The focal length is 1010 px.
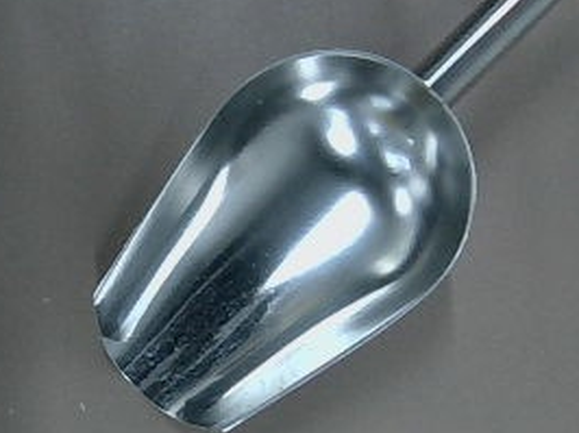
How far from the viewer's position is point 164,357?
1.194 ft

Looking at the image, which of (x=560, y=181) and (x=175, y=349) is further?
(x=560, y=181)

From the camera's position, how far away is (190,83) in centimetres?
39.6

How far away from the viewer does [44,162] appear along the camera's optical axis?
38.5cm

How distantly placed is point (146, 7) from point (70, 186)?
76 millimetres

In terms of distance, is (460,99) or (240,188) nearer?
(240,188)

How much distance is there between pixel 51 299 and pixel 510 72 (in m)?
0.197

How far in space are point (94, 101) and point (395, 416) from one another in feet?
0.549

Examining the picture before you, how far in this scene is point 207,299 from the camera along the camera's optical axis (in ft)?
1.189

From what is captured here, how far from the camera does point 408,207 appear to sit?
36.8 cm

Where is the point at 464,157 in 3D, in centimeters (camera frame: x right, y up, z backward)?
(5.8, 1.9, -35.4)

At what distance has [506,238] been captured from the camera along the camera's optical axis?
1.316ft

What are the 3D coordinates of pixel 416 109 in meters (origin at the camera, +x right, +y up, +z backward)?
(0.043, 0.036, -0.361)

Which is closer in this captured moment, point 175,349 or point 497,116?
point 175,349

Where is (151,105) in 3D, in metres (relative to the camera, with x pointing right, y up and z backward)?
(-0.054, 0.043, -0.393)

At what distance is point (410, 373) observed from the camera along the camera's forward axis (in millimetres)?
389

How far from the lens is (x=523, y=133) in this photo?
0.408 m

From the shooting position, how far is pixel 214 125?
0.359 m

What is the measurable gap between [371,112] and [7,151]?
138 millimetres

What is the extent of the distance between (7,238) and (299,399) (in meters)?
0.128

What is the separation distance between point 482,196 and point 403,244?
52 mm
